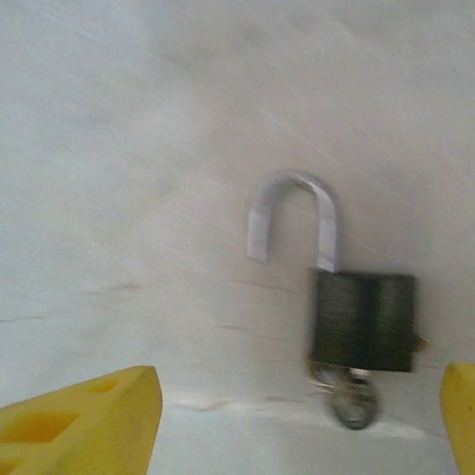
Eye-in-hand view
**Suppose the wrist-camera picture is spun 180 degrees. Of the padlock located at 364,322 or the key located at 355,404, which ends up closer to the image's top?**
the key

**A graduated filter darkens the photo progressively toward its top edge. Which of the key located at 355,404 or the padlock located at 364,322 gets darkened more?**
the padlock

